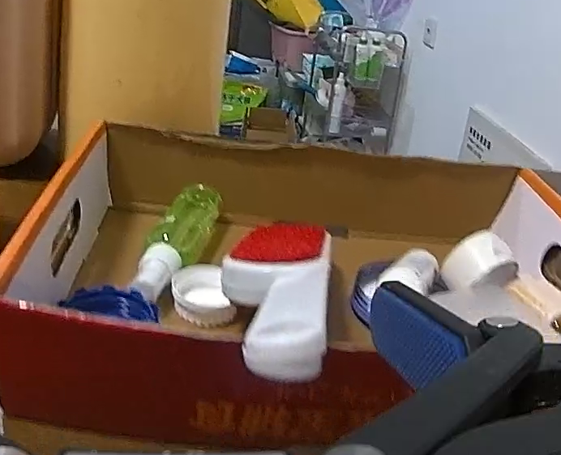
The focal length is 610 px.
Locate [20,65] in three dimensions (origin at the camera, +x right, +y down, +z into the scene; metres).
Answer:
(-0.194, -0.119, 0.413)

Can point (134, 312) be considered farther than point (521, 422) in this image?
Yes

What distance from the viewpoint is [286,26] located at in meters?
2.623

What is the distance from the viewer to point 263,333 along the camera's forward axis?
189 millimetres

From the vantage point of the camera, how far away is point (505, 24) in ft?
4.560

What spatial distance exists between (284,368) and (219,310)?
0.154 meters

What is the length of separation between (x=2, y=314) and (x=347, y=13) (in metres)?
2.262

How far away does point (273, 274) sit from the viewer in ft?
0.926

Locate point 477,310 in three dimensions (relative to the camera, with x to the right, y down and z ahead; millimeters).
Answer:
(107, 47, 315)

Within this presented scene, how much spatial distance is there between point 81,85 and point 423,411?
1.383 feet

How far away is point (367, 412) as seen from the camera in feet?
0.815

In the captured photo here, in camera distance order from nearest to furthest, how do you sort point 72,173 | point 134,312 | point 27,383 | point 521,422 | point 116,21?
point 521,422 < point 27,383 < point 134,312 < point 72,173 < point 116,21

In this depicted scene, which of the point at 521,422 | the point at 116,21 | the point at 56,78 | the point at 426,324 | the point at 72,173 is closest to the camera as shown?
the point at 521,422

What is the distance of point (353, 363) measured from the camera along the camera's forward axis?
0.762 feet

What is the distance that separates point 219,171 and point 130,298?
148mm

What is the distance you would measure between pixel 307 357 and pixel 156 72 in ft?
1.037

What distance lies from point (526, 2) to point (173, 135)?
118.3 cm

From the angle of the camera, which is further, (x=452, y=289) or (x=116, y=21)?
(x=116, y=21)

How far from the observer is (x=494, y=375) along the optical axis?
88 millimetres

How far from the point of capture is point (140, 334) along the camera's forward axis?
8.68 inches

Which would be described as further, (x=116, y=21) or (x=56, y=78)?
(x=56, y=78)

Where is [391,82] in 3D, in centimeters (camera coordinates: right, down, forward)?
(39.6, -49.2, 204.5)

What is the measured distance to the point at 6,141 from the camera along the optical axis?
0.438 m
